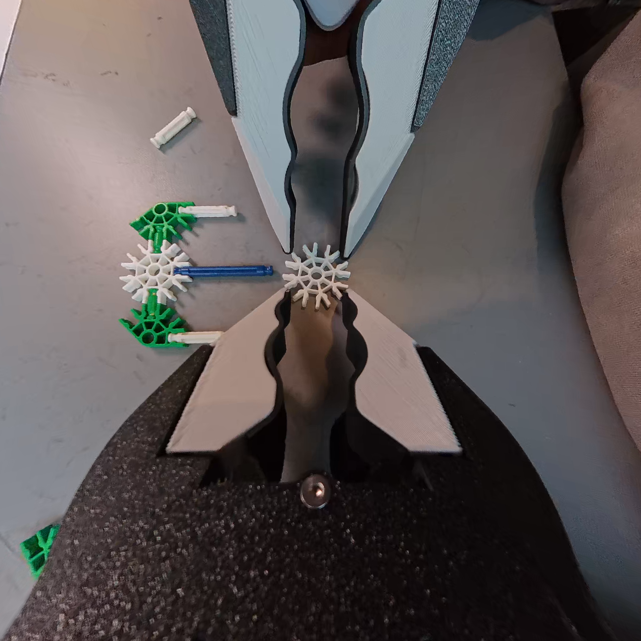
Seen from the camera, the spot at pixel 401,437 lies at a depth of 66mm.
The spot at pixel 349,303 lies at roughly 127mm from the camera.
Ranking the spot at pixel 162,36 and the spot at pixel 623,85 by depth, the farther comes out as the spot at pixel 162,36.
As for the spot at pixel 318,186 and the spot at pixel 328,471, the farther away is the spot at pixel 318,186.
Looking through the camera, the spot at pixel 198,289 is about 155mm away.
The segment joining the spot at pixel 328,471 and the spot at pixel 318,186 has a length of 165mm.
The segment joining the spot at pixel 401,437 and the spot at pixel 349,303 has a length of 71mm.
